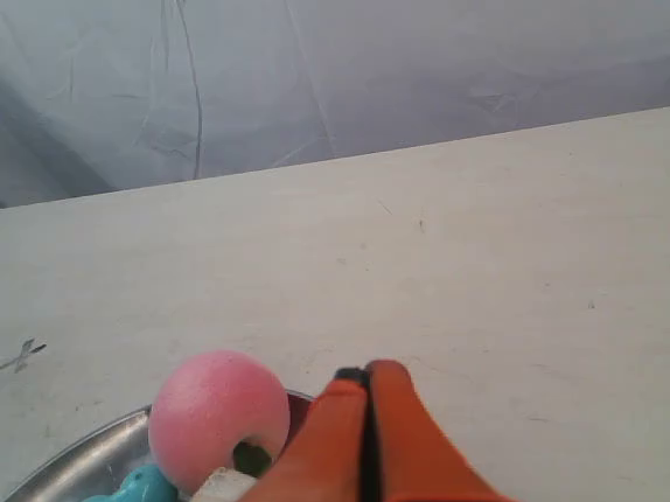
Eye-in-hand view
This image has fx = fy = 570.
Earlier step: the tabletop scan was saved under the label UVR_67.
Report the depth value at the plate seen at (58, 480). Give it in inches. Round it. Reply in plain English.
Looks like 14 inches.
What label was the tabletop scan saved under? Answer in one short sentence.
The scan was saved under the label UVR_67.
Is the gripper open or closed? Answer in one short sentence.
The gripper looks closed.
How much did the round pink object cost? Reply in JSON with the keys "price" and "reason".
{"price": null, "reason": "The photo doesn't show what it cost, so I can't tell."}
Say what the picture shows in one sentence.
An orange-red gripper is over a pale tabletop, next to a shiny metal dish holding a round pink object and some teal and white things, with a grey sheet behind.
